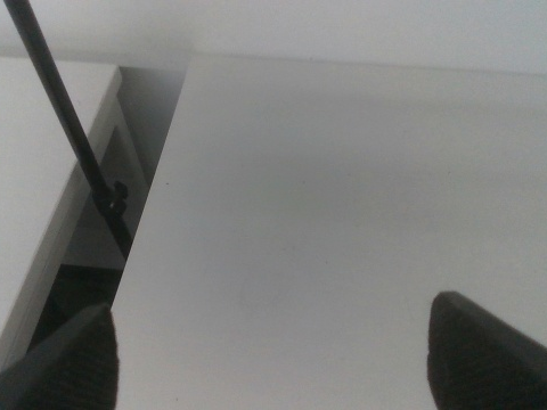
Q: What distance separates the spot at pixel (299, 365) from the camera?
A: 460 millimetres.
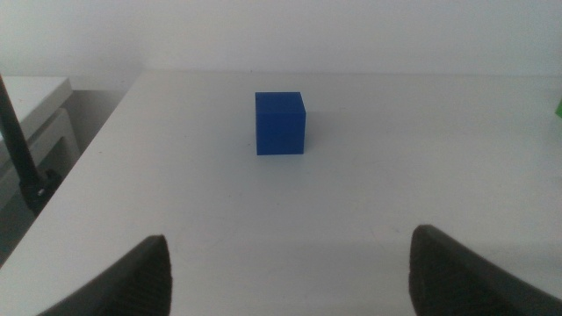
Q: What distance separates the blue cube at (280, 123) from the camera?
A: 408 millimetres.
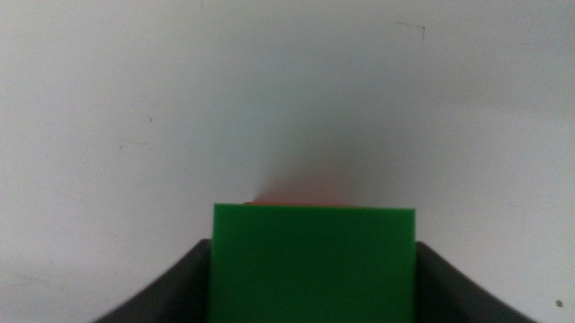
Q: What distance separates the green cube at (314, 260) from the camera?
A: 97 millimetres.
